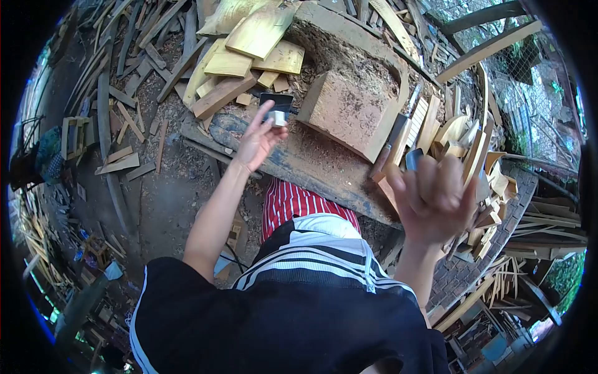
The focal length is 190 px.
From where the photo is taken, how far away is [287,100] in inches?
21.26

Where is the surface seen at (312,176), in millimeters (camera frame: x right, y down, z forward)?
(40, -38, 655)

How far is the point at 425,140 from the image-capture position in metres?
0.61

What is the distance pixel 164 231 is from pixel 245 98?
1478 millimetres

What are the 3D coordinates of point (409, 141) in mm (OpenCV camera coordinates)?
(398, -169, 609)

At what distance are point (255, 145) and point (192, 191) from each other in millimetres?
1112

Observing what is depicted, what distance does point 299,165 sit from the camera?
63.7 centimetres

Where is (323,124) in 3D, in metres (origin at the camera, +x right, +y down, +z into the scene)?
(0.055, -0.153, 0.444)

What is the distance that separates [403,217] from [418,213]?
35mm

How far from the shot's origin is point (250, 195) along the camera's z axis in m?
1.29

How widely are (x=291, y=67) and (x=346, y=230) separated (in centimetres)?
45.9

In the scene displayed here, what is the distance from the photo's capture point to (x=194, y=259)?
243 mm

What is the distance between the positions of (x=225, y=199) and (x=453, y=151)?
722 mm

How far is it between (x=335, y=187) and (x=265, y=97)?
0.39 metres

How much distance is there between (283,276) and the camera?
16.9 cm

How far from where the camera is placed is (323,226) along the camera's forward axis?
395 mm

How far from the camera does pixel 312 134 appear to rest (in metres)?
0.61

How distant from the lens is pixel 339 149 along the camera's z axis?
0.64 meters
